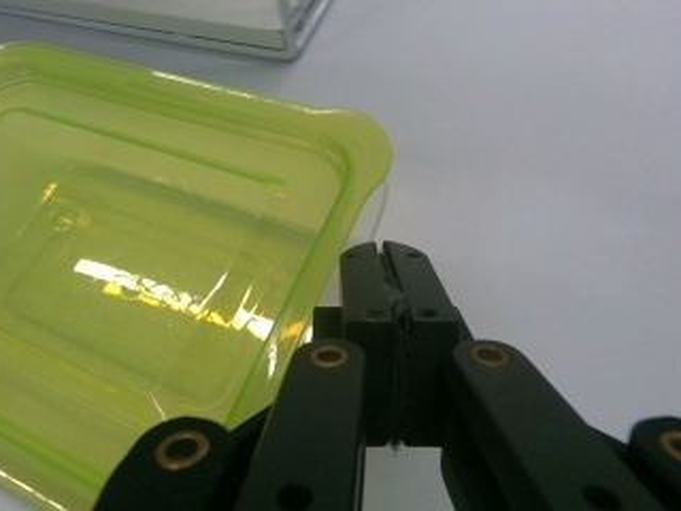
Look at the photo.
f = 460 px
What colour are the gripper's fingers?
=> The gripper's fingers are black.
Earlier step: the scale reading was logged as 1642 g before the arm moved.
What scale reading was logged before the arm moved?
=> The logged scale reading was 1642 g.
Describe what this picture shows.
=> A black gripper with its jaws closed is beside a translucent yellow-green plastic container or lid on a pale surface, with part of a clear object at the top edge.
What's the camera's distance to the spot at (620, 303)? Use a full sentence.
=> Measured from the camera, the spot at (620, 303) is 14.7 cm away.
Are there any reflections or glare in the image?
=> Yes, bright glare on the shiny plastic.
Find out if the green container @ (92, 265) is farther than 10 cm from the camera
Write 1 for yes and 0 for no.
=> 1
